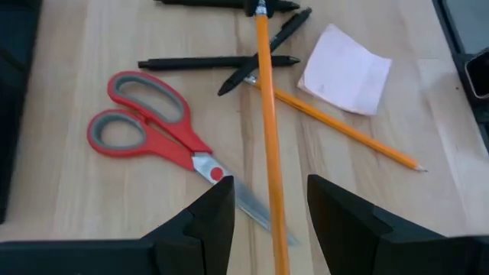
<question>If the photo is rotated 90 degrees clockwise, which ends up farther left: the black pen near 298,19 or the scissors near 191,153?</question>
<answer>the scissors</answer>
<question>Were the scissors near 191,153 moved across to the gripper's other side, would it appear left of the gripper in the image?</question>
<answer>no</answer>
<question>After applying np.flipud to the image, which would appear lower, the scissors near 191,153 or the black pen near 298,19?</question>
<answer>the black pen</answer>
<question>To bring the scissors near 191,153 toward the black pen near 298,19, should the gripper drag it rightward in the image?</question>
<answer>yes</answer>
